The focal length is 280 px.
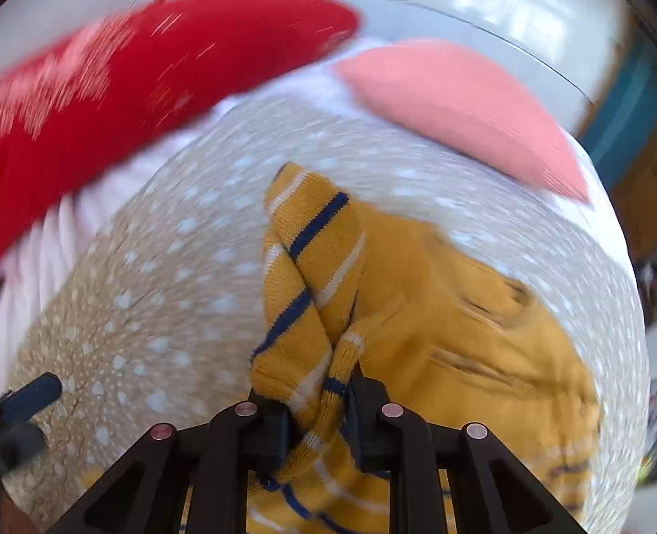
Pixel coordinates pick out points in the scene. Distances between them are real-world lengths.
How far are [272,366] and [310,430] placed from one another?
2.5 centimetres

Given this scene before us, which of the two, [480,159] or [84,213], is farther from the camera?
[480,159]

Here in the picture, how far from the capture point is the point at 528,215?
1.051 ft

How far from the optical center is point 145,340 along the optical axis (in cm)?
18.0

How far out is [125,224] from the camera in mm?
232

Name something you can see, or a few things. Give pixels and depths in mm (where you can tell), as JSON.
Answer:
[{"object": "beige heart-print quilt", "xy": [148, 315], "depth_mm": 191}, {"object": "small mustard-yellow sweater", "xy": [449, 304]}]

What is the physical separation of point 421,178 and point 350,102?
0.712ft

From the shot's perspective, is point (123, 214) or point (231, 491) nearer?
point (231, 491)

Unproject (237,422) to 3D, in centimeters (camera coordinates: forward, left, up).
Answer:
(6.5, 2.5, -4.2)

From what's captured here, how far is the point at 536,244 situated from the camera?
29.2 cm

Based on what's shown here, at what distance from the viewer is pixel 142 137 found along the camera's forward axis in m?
0.292

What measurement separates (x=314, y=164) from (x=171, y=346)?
234 millimetres

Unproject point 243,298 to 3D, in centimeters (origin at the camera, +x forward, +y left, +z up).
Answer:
(21.2, 6.7, -2.5)

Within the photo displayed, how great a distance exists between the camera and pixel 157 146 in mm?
309

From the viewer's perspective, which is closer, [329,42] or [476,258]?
[476,258]

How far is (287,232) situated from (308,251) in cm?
1.1

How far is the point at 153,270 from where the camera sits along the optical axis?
0.696ft

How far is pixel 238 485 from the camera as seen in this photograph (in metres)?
0.045
